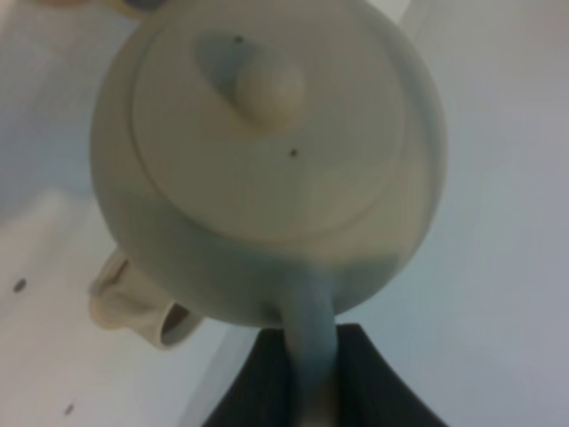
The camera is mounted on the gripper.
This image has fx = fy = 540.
(1) Is it the point at (462, 262) or the point at (337, 359) that's closer to the camera? Reply in plain English.
Solution: In this photo, of the point at (462, 262) and the point at (337, 359), the one closer to the camera is the point at (337, 359).
(2) Is it the point at (505, 193) or the point at (270, 393) that's closer to the camera? Reply in plain English.
Solution: In this photo, of the point at (505, 193) and the point at (270, 393), the one closer to the camera is the point at (270, 393).
(3) Is it the point at (408, 398) or the point at (419, 270) that's closer to the camera? Reply in plain English.
Solution: In this photo, of the point at (408, 398) and the point at (419, 270), the one closer to the camera is the point at (408, 398).
(4) distance from the point at (270, 393) to the point at (408, 398)? Reply in plain English.
Solution: The straight-line distance between the point at (270, 393) and the point at (408, 398) is 0.022 meters.
(5) What's the z-distance of the point at (479, 328) from the camera? Reply in plain English.
Solution: From the lens, the point at (479, 328) is about 0.475 meters away.
(6) Based on this photo, what's the distance between the point at (337, 359) and the point at (505, 193)? Reply in plain English.
Solution: The distance separating the point at (337, 359) and the point at (505, 193) is roughly 0.408 meters.
